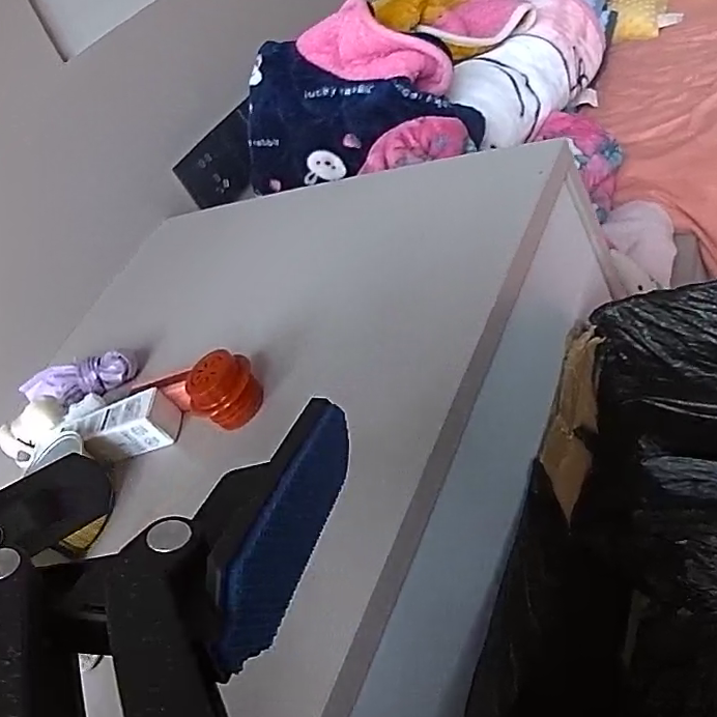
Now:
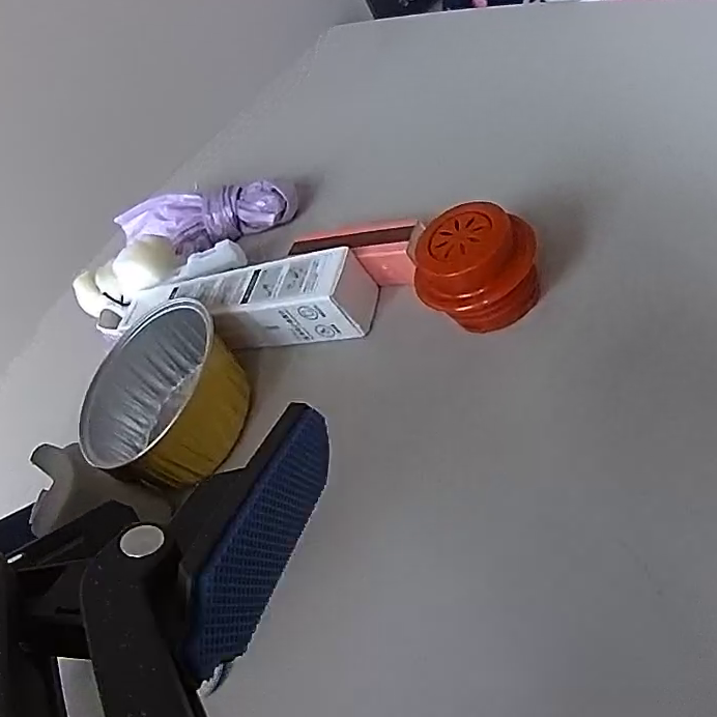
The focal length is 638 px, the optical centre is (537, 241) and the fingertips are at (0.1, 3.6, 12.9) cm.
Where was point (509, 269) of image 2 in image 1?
[234, 387]
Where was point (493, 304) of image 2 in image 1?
[229, 408]
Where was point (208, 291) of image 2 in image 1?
[82, 426]
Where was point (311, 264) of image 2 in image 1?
[137, 400]
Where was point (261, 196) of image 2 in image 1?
[112, 361]
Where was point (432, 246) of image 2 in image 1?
[193, 379]
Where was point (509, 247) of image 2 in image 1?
[232, 374]
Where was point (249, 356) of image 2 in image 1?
[112, 467]
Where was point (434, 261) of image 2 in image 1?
[194, 388]
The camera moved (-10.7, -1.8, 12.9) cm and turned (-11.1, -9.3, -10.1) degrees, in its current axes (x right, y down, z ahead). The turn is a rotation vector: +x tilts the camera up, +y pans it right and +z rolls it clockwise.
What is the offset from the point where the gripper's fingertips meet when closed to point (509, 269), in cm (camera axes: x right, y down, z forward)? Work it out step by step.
Same point in image 1: (234, 387)
Lens distortion: too large to triangulate
Depth by eye ≈ 20.7 cm
Right of the camera = (x − centre x) × depth / focal length = (509 − 537) × 20.7 / 638 = -0.9 cm
Down from the camera = (y − centre y) × depth / focal length = (269 − 241) × 20.7 / 638 = 0.9 cm
From the fingertips = (right, down, depth) − fingertips = (-0.9, 0.9, 20.7) − (0.1, 3.6, 12.9) = (-1.0, -2.7, 7.8) cm
Is that point where the fingertips would close? no
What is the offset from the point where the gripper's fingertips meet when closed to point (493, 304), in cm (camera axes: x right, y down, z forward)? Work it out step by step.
Same point in image 1: (229, 408)
Lens distortion: too large to triangulate
Depth by eye ≈ 20.7 cm
Right of the camera = (x − centre x) × depth / focal length = (493 − 537) × 20.7 / 638 = -1.4 cm
Down from the camera = (y − centre y) × depth / focal length = (304 − 241) × 20.7 / 638 = 2.0 cm
From the fingertips = (right, down, depth) − fingertips = (-1.4, 2.0, 20.7) − (0.1, 3.6, 12.9) = (-1.5, -1.6, 7.8) cm
Is that point where the fingertips would close? no
